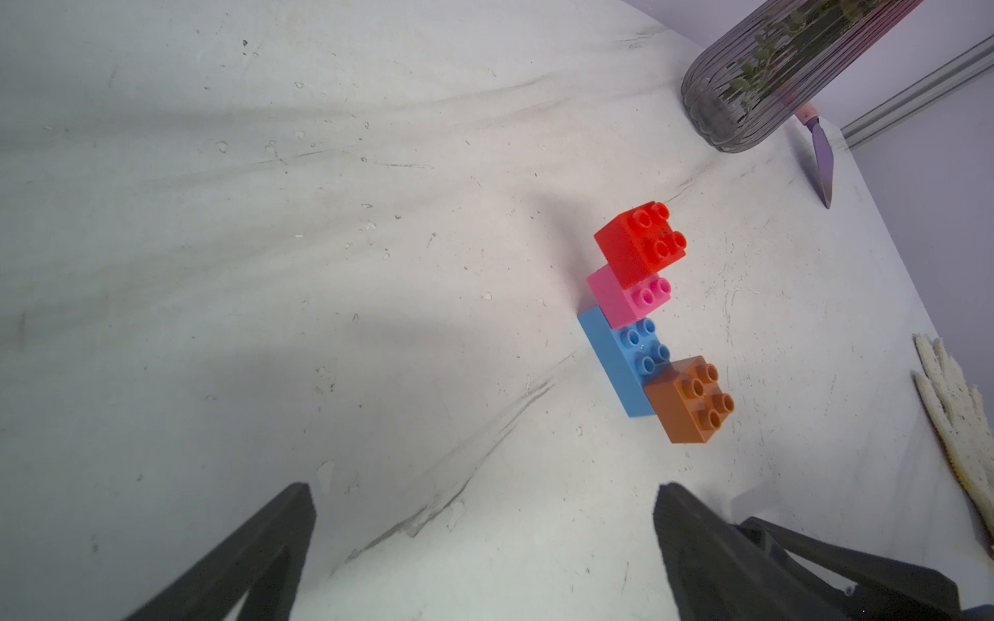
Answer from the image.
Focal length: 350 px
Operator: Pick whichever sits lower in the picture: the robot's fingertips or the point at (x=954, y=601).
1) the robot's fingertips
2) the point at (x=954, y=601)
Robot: 2
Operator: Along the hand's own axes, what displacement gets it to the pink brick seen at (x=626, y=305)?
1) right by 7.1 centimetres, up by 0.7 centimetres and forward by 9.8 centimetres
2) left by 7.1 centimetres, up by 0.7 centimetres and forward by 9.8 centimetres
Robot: 1
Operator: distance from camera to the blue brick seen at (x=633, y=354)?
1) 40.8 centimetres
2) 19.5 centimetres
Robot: 2
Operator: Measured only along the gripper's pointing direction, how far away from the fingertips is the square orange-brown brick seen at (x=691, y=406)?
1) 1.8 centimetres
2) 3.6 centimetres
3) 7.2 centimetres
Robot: 3
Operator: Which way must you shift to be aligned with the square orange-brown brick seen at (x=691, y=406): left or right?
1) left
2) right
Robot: 2
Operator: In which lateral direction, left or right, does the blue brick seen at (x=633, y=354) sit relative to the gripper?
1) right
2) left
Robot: 1
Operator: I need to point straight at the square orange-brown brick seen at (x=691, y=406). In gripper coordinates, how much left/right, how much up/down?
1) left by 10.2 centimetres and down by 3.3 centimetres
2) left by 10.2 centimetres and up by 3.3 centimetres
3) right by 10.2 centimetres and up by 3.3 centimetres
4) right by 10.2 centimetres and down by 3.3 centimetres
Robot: 4
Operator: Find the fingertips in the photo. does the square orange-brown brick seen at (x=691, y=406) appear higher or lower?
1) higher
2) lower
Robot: 1
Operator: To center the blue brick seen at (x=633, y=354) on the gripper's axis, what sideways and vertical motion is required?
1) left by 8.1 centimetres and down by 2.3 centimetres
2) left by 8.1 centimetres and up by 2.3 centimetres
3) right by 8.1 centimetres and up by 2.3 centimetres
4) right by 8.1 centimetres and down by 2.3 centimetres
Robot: 4
